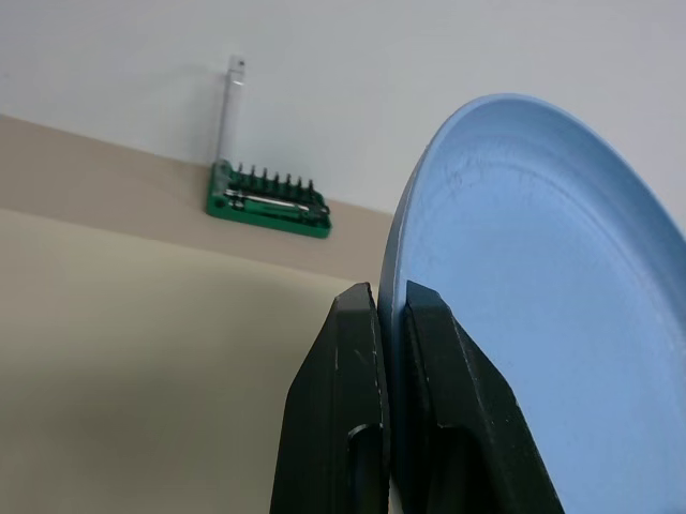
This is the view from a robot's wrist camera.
### Is the green bit holder at (268, 201) in front of the spot at (565, 175), as seen from the camera?
no

### Say whether the spot at (650, 203) sits closer to the lens than the spot at (421, 316) does.
no

### Give me the depth of the spot at (492, 197). (in m) A rough figure will do.
0.16 metres

### Find the distance between the spot at (437, 360) and the camera. (in m) A rough figure will do.
0.07 metres

### In this picture, how far from the camera is the spot at (404, 437), in m? A rough figure will do.
0.07 metres

### distance from camera to the spot at (362, 378), in m? A rough figure will do.
0.06 metres

### In the actual world, the green bit holder at (268, 201) is how far from the spot at (650, 203), in m? A rough figure will do.
0.41 metres

### How far is the spot at (404, 437) away from the spot at (492, 197), in m? A rough figure will do.
0.11 metres

